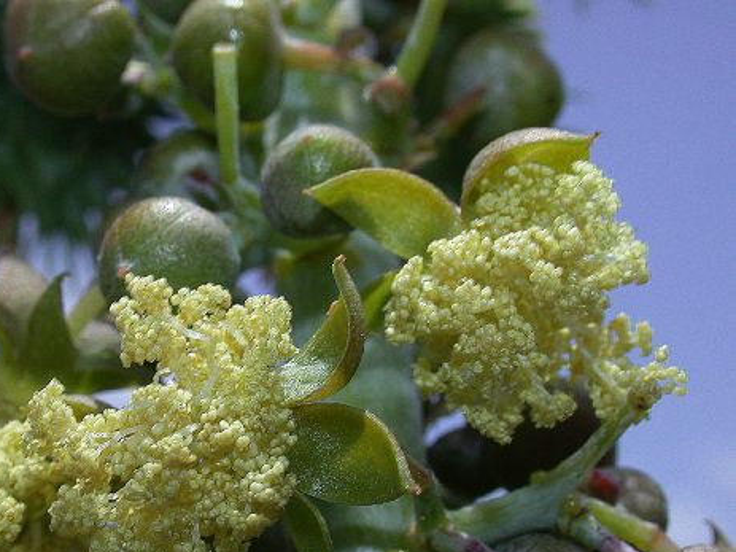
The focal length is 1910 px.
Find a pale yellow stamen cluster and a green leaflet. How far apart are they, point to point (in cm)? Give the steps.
Pale yellow stamen cluster: at (530, 306), depth ≈ 11.1 cm
Green leaflet: at (391, 207), depth ≈ 11.4 cm
Gap in the image plane ≈ 1.0 cm
Depth gap = 11.4 - 11.1 = 0.3 cm
Straight-line distance = √(gap in the image plane² + depth gap²) = √(1.0² + 0.3²) = 1.0 cm
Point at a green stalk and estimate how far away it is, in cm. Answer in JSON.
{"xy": [539, 493], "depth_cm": 11.5}
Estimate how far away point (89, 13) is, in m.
0.132
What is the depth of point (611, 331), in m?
0.114
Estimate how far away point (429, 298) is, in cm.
11.0
